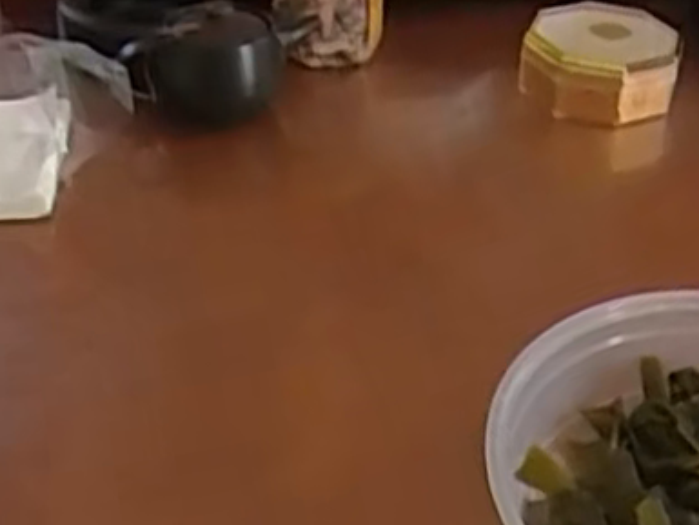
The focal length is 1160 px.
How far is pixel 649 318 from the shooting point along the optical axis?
1.935 feet

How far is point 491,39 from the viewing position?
1.102 m

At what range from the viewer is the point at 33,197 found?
74.7 cm

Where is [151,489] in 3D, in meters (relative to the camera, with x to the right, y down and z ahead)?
(-0.091, 0.105, 0.550)

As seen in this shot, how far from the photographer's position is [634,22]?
938 mm

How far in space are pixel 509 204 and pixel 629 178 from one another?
100mm

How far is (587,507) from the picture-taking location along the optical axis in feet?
1.670

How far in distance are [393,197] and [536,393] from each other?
41.4cm

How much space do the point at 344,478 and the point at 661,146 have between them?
46.4 centimetres

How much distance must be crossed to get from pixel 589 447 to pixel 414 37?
0.580 meters

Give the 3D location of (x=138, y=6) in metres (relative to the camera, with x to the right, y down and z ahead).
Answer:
(-0.174, -0.213, 0.962)

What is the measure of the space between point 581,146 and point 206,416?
44.3cm

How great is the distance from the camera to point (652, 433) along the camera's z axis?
57.2cm

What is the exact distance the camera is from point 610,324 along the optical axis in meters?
0.587

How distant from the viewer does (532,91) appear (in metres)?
0.906

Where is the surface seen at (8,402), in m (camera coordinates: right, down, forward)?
(-0.175, 0.071, 0.615)

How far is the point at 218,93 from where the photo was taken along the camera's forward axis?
0.874 metres
